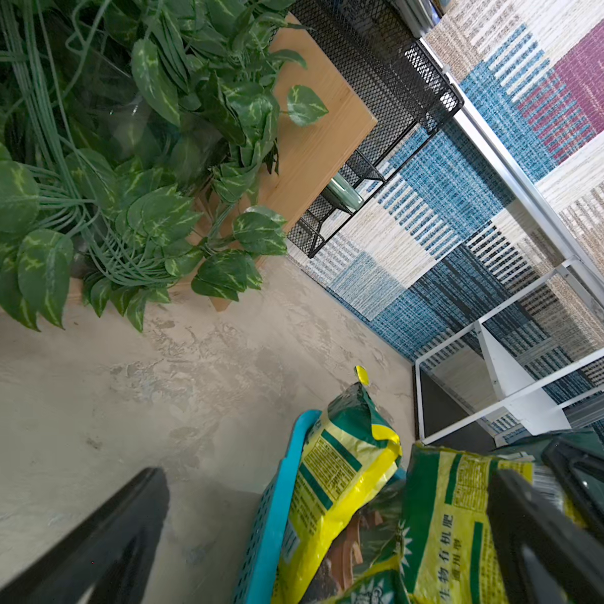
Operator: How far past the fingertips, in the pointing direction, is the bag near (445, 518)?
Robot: 1.9 in
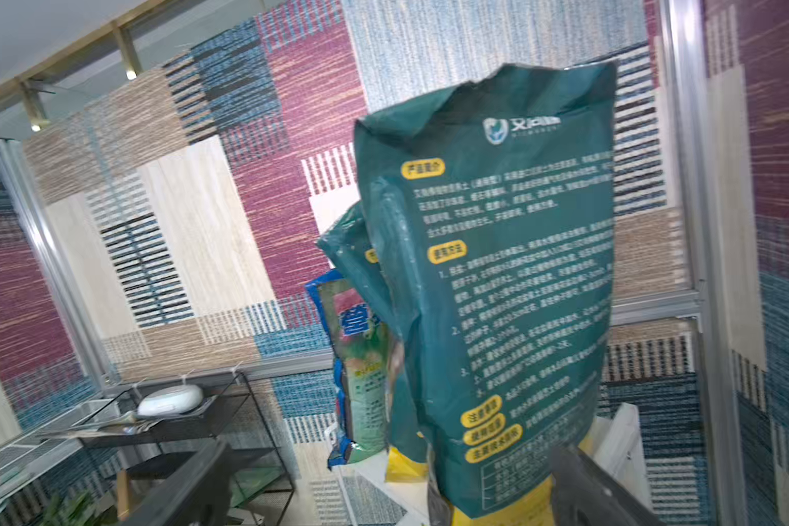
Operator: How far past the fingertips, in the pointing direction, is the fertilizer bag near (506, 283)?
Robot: 5.3 in
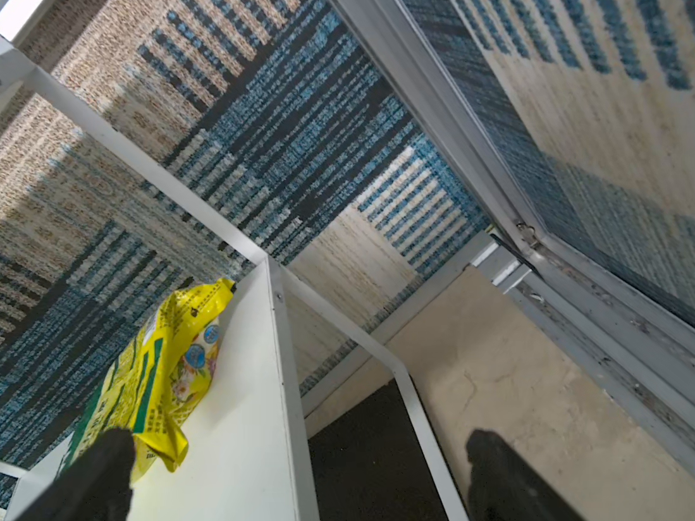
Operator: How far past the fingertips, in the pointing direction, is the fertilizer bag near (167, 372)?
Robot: 3.9 in
